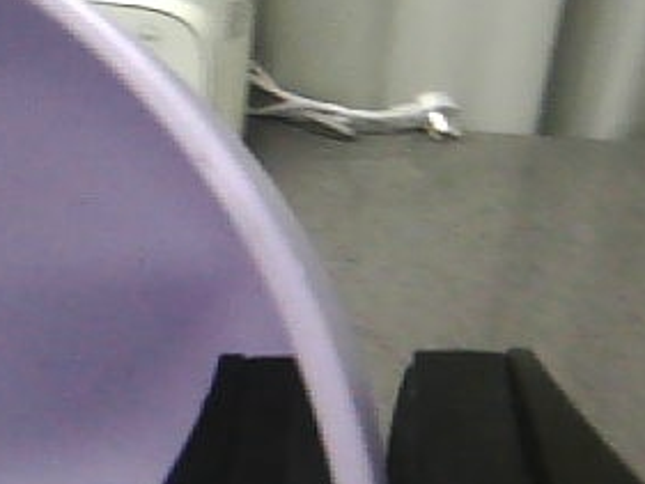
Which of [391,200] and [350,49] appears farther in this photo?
[350,49]

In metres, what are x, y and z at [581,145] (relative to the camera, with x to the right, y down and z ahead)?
(0.216, -0.080, 0.937)

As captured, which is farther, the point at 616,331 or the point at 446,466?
the point at 616,331

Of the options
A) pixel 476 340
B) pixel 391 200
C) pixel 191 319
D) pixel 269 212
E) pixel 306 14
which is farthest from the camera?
pixel 306 14

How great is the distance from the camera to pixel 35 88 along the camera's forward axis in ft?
0.443

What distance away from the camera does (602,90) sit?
93.8 cm

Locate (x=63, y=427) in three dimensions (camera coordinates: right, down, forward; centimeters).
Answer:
(-3.6, 2.6, 16.7)

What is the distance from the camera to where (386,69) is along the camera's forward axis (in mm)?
920

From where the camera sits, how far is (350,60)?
2.987 ft

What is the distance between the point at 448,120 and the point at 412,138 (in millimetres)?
34

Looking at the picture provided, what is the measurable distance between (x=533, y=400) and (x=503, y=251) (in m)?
0.672

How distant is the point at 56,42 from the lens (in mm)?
122

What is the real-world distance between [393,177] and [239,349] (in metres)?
0.709

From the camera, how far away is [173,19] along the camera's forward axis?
68.0 centimetres

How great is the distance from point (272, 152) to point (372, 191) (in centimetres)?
8.7

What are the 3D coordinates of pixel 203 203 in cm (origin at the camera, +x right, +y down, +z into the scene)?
(-1.4, -0.5, 13.4)

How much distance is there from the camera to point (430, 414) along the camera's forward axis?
4.28 inches

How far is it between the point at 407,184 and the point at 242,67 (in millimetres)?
166

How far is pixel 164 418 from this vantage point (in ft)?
0.517

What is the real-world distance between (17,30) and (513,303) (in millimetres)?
614

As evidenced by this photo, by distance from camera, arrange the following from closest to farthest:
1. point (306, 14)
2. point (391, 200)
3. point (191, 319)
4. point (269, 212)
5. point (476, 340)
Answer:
point (269, 212) < point (191, 319) < point (476, 340) < point (391, 200) < point (306, 14)

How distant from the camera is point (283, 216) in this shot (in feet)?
0.320

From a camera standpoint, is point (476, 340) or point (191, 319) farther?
point (476, 340)
